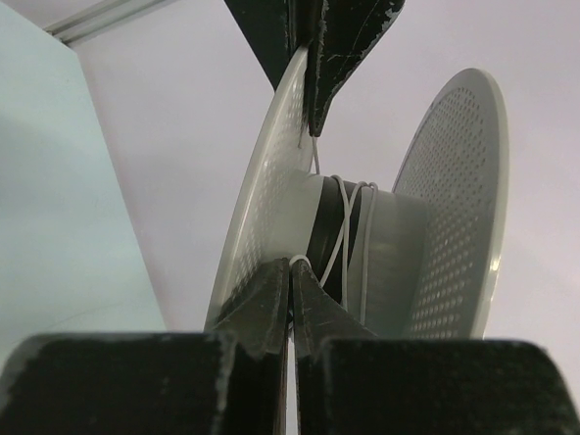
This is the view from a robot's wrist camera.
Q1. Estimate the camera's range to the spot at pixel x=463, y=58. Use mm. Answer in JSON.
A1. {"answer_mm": 583}

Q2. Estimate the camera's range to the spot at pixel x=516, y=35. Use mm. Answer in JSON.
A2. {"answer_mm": 576}

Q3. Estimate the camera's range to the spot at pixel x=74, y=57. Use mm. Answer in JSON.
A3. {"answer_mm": 653}

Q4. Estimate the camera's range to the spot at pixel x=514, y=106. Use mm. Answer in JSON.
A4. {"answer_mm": 570}

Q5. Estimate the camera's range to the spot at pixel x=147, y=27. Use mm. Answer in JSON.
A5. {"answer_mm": 654}

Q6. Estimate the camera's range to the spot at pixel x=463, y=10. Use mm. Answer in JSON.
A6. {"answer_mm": 587}

